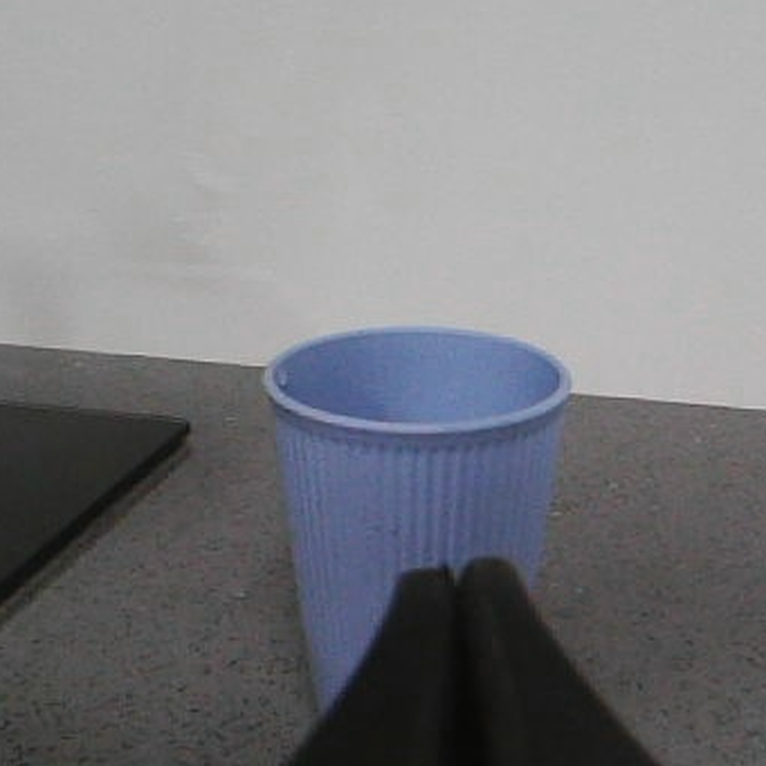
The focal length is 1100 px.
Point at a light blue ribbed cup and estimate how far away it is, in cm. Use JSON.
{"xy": [418, 432], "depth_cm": 25.5}
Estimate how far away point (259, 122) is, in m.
0.588
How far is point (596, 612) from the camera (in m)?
0.387
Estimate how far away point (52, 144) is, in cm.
60.9
